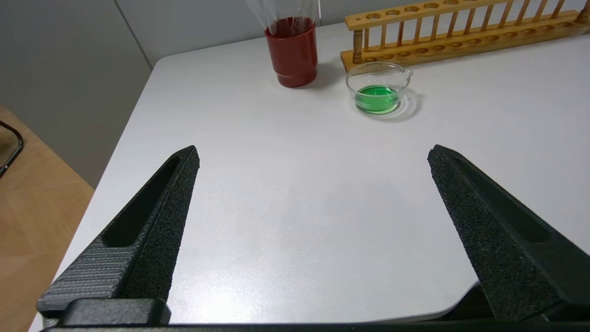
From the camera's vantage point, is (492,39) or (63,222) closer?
(492,39)

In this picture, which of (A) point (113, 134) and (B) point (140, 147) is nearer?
(B) point (140, 147)

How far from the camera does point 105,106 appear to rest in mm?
790

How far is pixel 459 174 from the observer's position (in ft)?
0.330

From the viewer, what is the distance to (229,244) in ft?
1.042

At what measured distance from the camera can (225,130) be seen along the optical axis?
0.447 meters

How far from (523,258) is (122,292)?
0.308 feet

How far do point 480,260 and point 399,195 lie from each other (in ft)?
0.803

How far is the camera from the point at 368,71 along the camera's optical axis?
475 millimetres

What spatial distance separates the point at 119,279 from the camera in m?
0.067

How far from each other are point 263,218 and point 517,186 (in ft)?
0.896

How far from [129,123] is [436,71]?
0.511 metres

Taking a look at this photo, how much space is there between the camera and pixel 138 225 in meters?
0.082

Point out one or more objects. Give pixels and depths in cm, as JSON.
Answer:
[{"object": "wooden floor", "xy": [27, 221], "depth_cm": 163.8}, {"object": "container", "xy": [352, 90], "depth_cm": 41.5}]

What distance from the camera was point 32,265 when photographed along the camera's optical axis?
142.7 centimetres

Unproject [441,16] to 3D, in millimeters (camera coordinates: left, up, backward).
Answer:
(-296, 292, -584)

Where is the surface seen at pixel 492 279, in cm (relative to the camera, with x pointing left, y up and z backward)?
(-5.6, -3.3, -8.3)

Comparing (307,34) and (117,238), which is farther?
(307,34)
